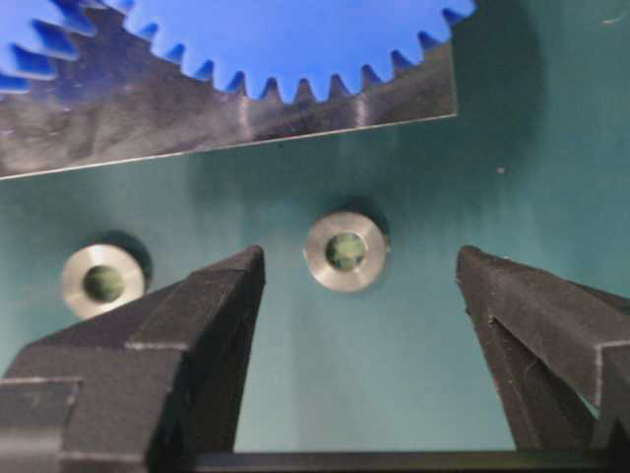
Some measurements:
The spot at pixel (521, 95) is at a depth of 18.8 centimetres.
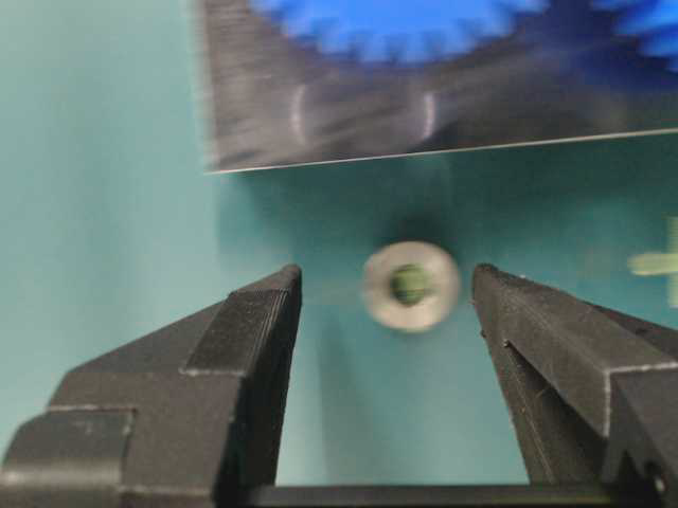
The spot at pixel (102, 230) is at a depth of 18.6 centimetres.
